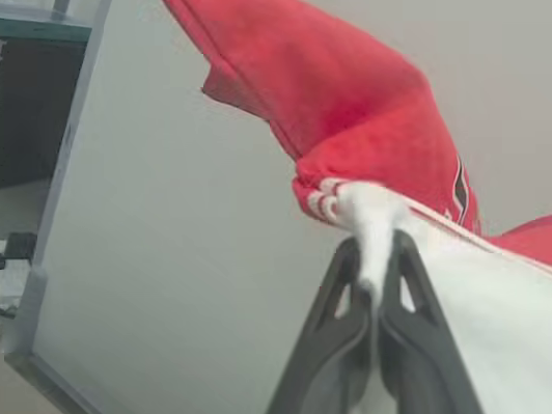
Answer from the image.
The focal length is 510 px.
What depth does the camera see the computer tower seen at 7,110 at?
162.0 centimetres

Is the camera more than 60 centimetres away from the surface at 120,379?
Yes

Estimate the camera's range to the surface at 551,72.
42.8 centimetres

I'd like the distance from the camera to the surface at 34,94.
158.5 centimetres

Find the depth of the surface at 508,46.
44.7 centimetres

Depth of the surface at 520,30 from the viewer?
44.1 centimetres

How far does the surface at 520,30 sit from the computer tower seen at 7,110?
154.1 centimetres

